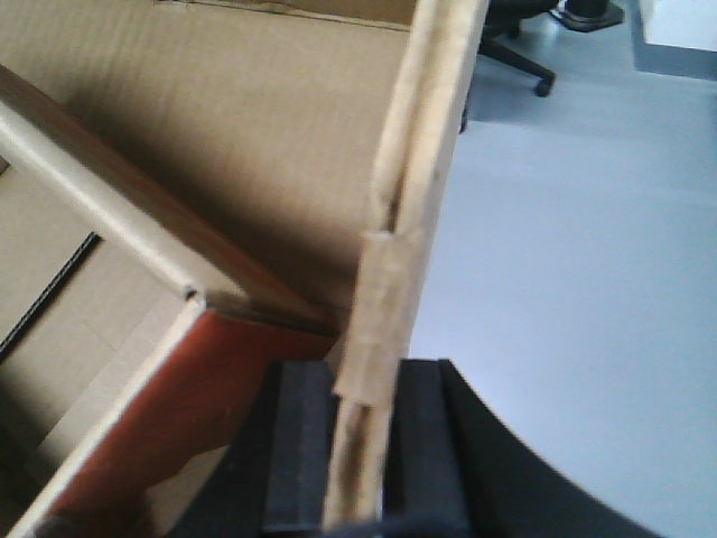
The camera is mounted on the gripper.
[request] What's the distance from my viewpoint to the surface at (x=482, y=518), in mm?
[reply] Roughly 71 mm.
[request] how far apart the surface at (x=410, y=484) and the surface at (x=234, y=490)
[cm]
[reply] Roughly 2.5 cm.
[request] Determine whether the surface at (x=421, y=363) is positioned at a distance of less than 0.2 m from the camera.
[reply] Yes.
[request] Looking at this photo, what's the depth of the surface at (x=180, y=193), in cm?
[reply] Roughly 27.3 cm.
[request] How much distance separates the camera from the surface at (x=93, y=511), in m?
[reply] Roughly 0.193 m.
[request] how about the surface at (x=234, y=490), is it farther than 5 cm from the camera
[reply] Yes.
